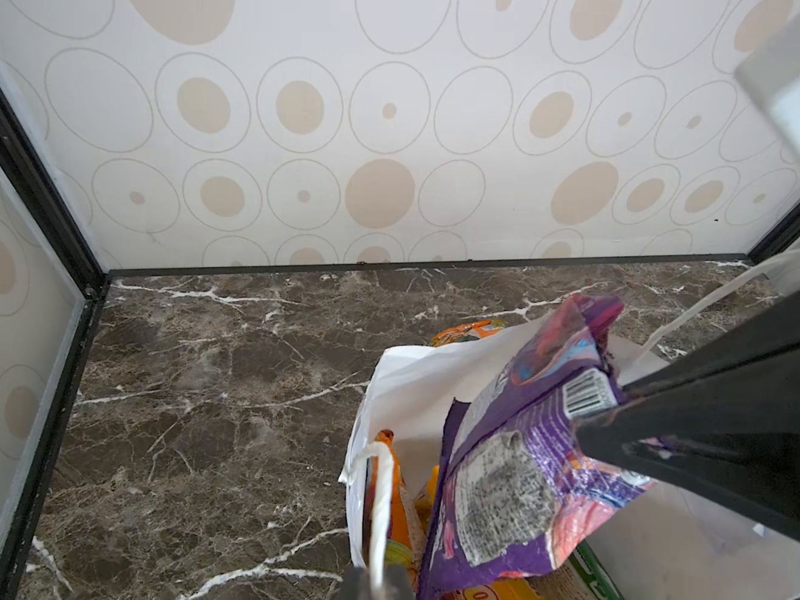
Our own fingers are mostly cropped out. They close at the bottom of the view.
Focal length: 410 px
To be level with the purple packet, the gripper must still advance 6.6 centimeters.
